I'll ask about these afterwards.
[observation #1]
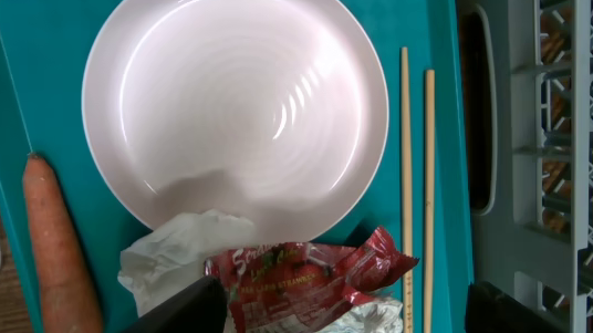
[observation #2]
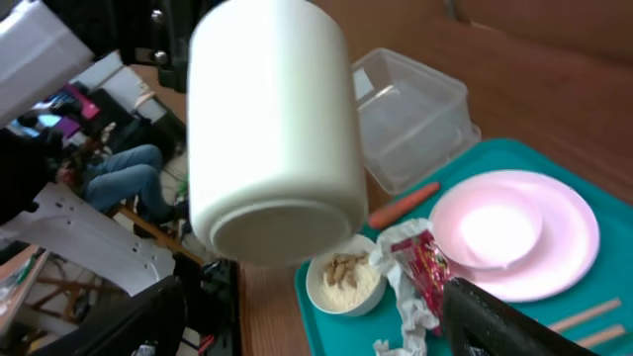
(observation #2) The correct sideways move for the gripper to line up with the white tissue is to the right.
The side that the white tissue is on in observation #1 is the left.
